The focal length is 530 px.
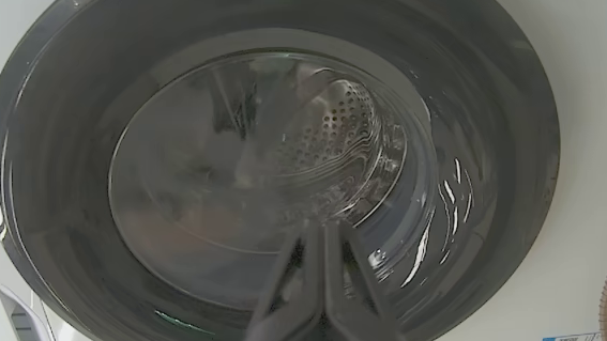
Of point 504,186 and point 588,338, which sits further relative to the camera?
point 588,338

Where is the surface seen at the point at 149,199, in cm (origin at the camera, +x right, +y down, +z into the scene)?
(-14.5, 2.6, 49.3)

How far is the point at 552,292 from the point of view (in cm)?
59.5

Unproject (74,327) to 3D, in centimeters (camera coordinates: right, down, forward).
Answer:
(-22.6, 15.3, 51.2)

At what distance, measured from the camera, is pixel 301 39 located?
394 millimetres

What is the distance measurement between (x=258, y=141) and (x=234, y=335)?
205mm

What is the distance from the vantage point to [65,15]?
344 mm

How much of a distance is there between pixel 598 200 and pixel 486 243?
133 mm

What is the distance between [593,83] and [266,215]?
0.329m

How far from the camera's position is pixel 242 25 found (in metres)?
0.376

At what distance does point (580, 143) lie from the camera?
494 mm

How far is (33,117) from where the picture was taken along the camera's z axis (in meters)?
0.384

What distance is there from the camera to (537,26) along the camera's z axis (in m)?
0.431

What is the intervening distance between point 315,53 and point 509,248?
268mm

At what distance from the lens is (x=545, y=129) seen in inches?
16.86

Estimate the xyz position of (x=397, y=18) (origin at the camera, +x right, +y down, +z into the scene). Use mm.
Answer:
(65, -107, 374)

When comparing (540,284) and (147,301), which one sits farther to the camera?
(540,284)

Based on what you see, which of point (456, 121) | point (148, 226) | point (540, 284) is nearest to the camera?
point (456, 121)

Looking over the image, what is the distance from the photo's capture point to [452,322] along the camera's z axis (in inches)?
21.93

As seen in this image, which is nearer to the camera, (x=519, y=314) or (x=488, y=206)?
(x=488, y=206)

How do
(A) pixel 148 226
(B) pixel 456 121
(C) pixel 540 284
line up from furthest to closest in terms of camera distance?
(C) pixel 540 284, (A) pixel 148 226, (B) pixel 456 121

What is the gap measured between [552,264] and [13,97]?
1.762ft

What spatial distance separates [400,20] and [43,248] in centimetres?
34.9
